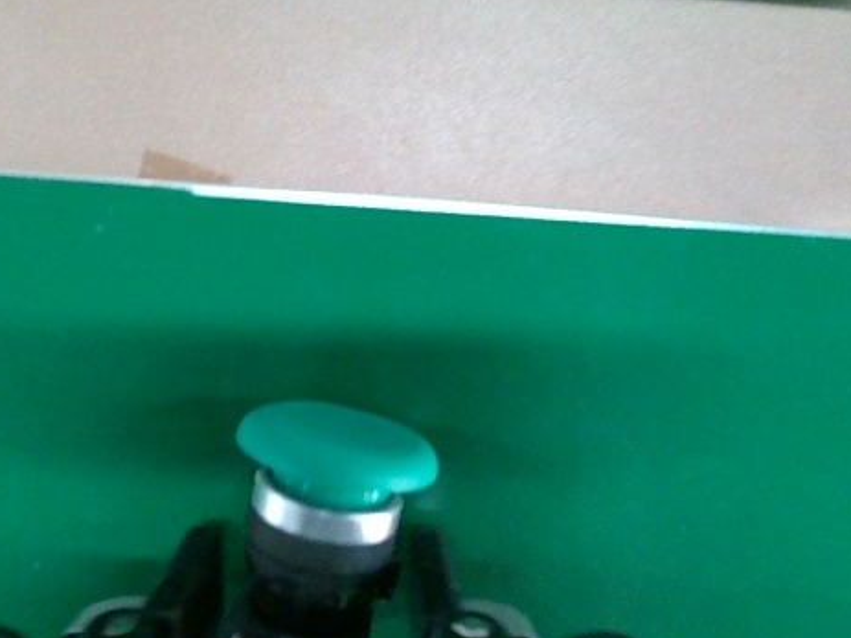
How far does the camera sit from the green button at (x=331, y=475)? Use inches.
Close to 4.8 in.
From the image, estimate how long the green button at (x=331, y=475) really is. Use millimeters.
That's around 38 mm.
